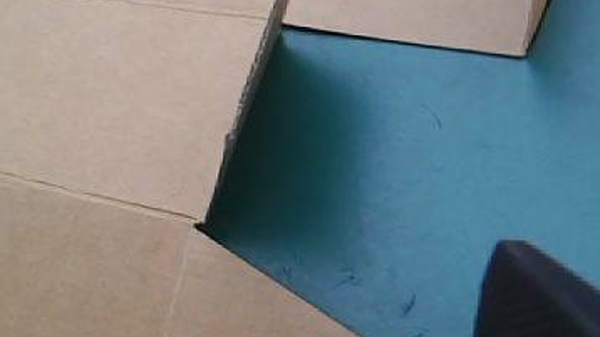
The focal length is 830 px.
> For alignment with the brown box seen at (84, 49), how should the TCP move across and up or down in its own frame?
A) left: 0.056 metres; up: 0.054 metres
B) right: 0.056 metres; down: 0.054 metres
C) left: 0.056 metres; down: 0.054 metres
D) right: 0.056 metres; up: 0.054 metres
C
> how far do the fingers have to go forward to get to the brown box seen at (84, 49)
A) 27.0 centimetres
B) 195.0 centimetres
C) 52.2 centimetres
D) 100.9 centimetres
A
